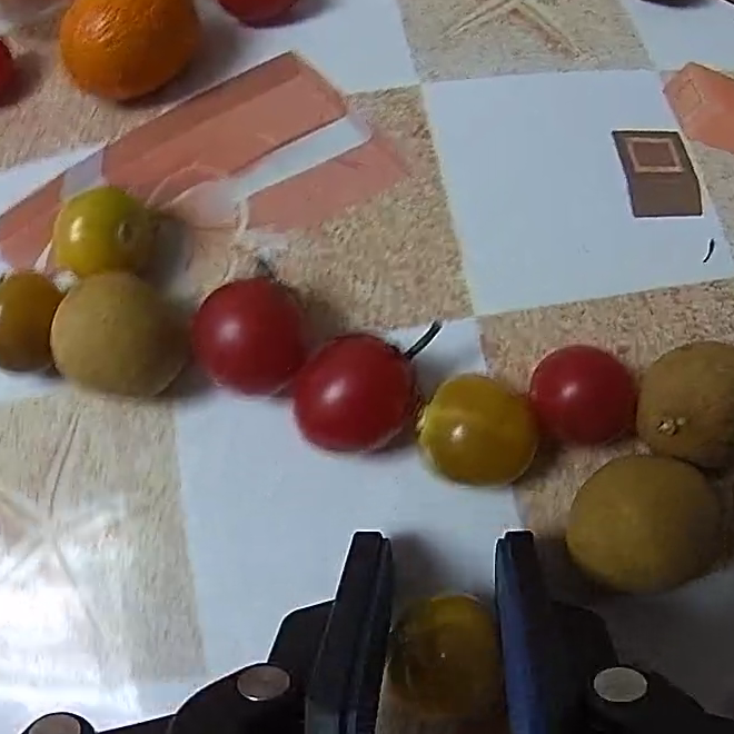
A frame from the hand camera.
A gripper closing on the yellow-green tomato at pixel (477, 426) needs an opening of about 2.2 cm.
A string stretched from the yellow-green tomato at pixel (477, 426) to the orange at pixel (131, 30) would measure 12.2 cm.
